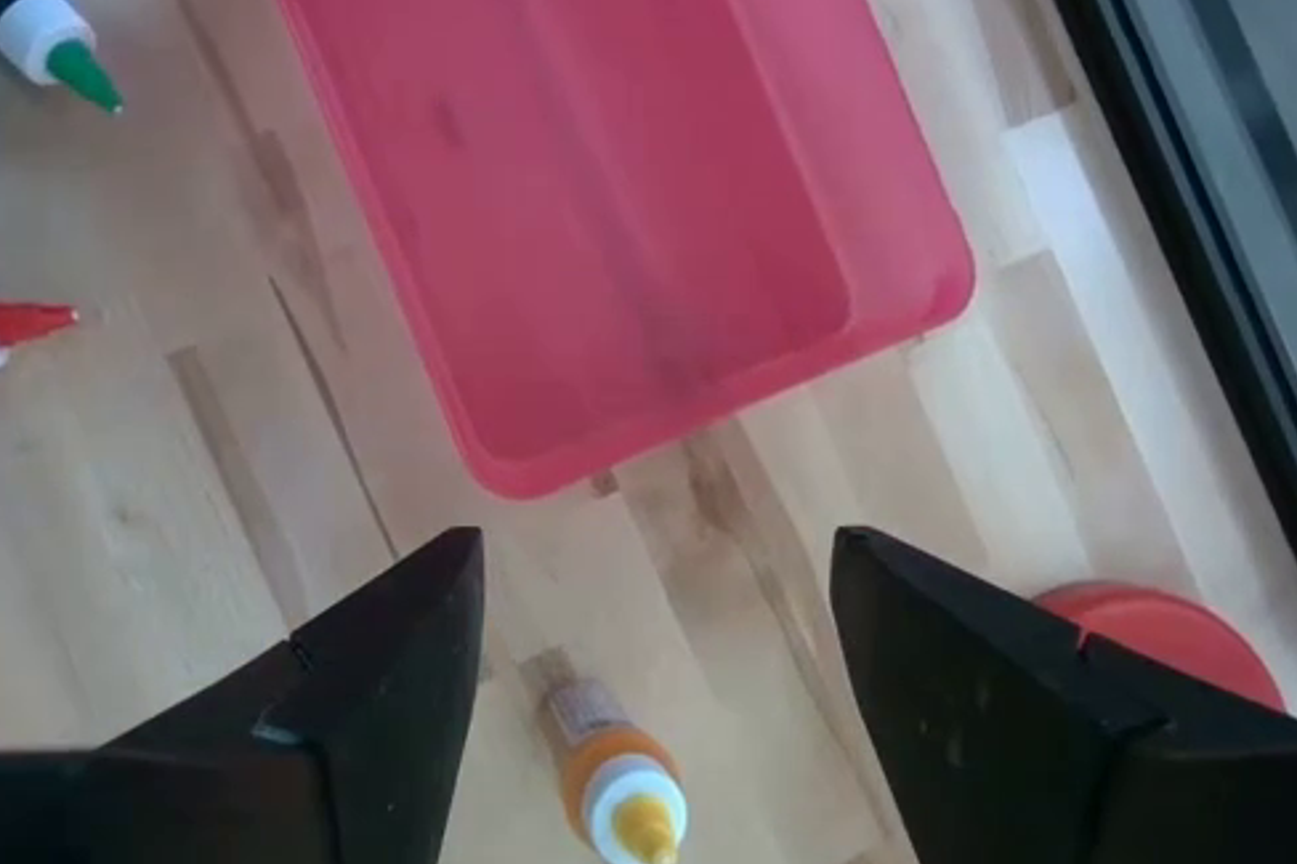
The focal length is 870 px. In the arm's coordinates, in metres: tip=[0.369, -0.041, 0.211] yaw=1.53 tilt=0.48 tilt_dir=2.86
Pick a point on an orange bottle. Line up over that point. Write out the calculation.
Orange bottle: pixel (628, 806)
Spot straight below the gripper: (550, 545)
Error right in the picture ≈ 0.015 m
Error up in the picture ≈ -0.066 m
Picture right, in the arm's axes = (cos(yaw), sin(yaw)) = (cos(1.53), sin(1.53)) = (0.041, 0.999)
Picture up, in the arm's axes = (-sin(yaw), cos(yaw)) = (-0.999, 0.041)
Move = error right * picture right + error up * picture up = 0.015 * (0.041, 0.999) + (-0.066) * (-0.999, 0.041) = (0.067, 0.012) m
Goal = tip + move = (0.369, -0.041) + (0.067, 0.012) = (0.436, -0.029) m
Distance to move = sqrt(0.067^2 + 0.012^2) = 0.068 m
Lined up before the move (within 0.02 m)? 0.068 >= 0.02, so no
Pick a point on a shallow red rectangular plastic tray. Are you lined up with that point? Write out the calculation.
Shallow red rectangular plastic tray: pixel (620, 120)
Spot straight below the gripper: (550, 545)
Error right in the picture ≈ 0.026 m
Error up in the picture ≈ 0.168 m
Picture right, in the arm's axes = (cos(yaw), sin(yaw)) = (cos(1.53), sin(1.53)) = (0.041, 0.999)
Picture up, in the arm's axes = (-sin(yaw), cos(yaw)) = (-0.999, 0.041)
Move = error right * picture right + error up * picture up = 0.026 * (0.041, 0.999) + 0.168 * (-0.999, 0.041) = (-0.167, 0.033) m
Goal = tip + move = (0.369, -0.041) + (-0.167, 0.033) = (0.202, -0.008) m
Distance to move = sqrt((-0.167)^2 + 0.033^2) = 0.170 m
Lined up (within 0.02 m)? 0.170 >= 0.02, so no
